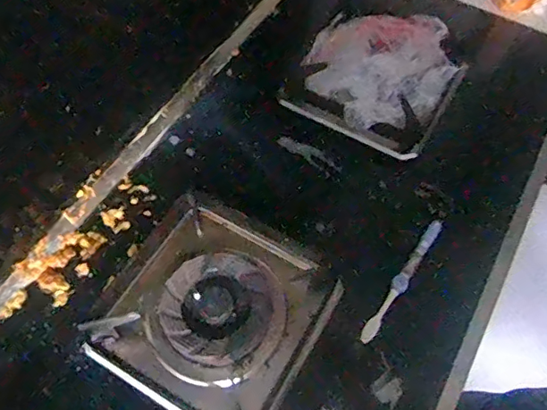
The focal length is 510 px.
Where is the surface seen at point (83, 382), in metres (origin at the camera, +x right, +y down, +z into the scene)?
(-0.202, 0.189, 0.540)

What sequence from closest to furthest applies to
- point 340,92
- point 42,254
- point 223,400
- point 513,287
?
point 223,400, point 42,254, point 340,92, point 513,287

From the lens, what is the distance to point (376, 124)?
664 mm

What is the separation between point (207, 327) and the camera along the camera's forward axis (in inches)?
21.78

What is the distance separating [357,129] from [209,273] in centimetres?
28.0

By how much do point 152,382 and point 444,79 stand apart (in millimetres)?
536

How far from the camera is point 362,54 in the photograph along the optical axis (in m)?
0.683

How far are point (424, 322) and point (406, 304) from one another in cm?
2.7

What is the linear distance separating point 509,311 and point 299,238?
1.002 meters

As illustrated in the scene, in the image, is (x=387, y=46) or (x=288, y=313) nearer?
(x=288, y=313)

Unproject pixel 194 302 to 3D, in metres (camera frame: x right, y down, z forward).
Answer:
(-0.087, 0.107, 0.562)

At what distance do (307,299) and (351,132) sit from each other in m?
0.251

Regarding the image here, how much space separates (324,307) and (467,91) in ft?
1.205

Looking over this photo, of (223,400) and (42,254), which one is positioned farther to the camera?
(42,254)

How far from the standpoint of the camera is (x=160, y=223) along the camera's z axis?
63.5 cm

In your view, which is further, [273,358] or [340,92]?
[340,92]

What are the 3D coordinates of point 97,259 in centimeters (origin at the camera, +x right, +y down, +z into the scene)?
(-20.9, 6.5, 60.6)

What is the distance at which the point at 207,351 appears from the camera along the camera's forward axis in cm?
53.8

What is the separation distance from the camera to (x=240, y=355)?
1.802ft

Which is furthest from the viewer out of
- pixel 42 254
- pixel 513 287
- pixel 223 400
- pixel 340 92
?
pixel 513 287

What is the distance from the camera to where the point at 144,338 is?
0.565 metres

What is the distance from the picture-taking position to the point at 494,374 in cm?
135.0

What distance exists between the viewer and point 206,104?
28.50 inches
